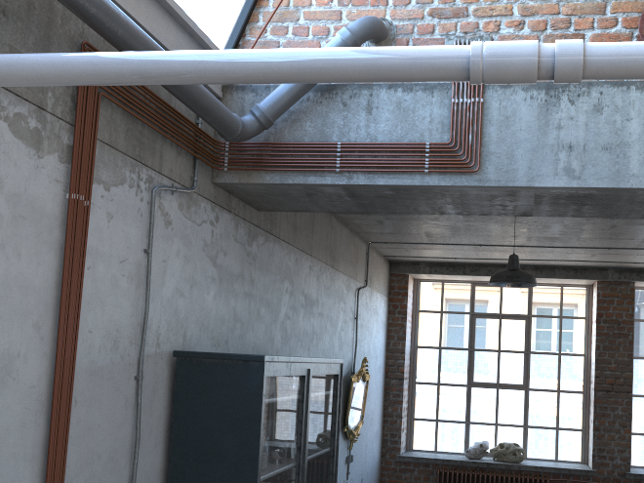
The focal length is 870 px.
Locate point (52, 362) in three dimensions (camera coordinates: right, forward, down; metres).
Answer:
(-1.21, 3.88, 0.54)

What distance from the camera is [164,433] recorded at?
5.13 meters

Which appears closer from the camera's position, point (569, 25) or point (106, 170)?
point (106, 170)

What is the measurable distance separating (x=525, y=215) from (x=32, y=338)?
12.6 feet

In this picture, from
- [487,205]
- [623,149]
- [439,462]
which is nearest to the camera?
[623,149]

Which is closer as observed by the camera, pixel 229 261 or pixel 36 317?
pixel 36 317

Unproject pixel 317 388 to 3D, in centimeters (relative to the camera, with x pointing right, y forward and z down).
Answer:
(-3, 653, 112)

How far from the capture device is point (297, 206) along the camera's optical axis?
21.5 ft

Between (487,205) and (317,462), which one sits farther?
(317,462)

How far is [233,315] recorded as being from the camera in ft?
20.8

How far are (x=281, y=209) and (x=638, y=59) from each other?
4682 mm

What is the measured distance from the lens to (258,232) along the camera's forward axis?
687cm

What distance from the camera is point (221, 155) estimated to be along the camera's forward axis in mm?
5832

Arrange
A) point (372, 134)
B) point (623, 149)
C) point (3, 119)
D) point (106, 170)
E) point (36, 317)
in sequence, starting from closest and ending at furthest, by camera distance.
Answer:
point (3, 119) < point (36, 317) < point (106, 170) < point (623, 149) < point (372, 134)

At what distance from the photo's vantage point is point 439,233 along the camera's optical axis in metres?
10.7

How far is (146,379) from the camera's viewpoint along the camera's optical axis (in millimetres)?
4872

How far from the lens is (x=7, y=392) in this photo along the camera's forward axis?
3.55 m

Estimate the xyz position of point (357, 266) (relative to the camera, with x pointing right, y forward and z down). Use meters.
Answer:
(0.46, 11.10, 0.33)

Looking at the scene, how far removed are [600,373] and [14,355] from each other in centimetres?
1100

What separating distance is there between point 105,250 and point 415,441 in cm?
1070

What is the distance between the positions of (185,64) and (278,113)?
10.4 feet

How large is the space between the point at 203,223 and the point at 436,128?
163 centimetres

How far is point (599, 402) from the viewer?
1293 cm
